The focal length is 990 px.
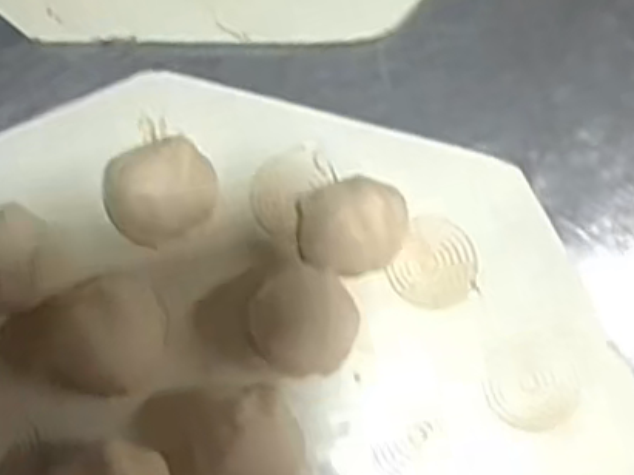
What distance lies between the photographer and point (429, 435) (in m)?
0.45

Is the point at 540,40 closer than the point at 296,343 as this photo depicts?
No

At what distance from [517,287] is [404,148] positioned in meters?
0.09

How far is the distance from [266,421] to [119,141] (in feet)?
0.51

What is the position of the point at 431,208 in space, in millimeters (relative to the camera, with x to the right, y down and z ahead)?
(55, -14, 477)

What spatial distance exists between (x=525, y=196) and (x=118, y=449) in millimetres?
222

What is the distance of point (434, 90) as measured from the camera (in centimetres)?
50.7

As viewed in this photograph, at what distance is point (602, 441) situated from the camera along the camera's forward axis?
0.46 meters

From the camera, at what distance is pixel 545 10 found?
1.686 ft

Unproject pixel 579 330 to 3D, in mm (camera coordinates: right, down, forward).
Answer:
(122, 43, 467)

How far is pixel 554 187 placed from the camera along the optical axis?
49.1 cm

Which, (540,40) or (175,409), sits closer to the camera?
(175,409)

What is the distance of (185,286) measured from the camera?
45.5 cm

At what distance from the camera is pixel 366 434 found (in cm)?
45.0

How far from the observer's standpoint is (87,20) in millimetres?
506

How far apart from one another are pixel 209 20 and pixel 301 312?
171 millimetres

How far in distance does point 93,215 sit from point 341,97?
13.9 cm

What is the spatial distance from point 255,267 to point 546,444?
0.509ft

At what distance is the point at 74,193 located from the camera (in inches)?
18.28

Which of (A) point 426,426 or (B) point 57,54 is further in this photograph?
(B) point 57,54

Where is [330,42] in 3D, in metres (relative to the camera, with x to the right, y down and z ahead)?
(0.007, -0.101, 0.507)
